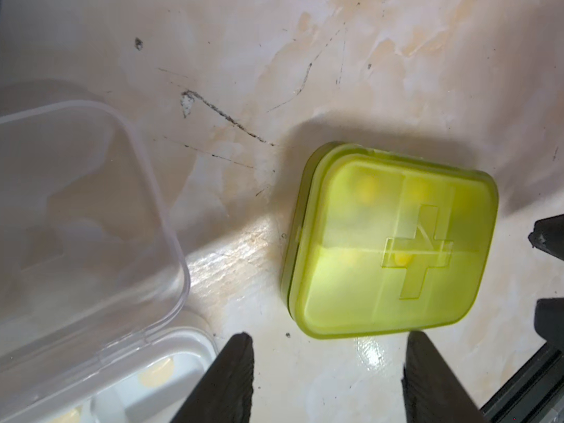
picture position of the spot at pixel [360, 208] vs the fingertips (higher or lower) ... higher
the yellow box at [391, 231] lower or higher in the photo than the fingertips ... higher
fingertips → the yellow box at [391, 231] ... 6 centimeters
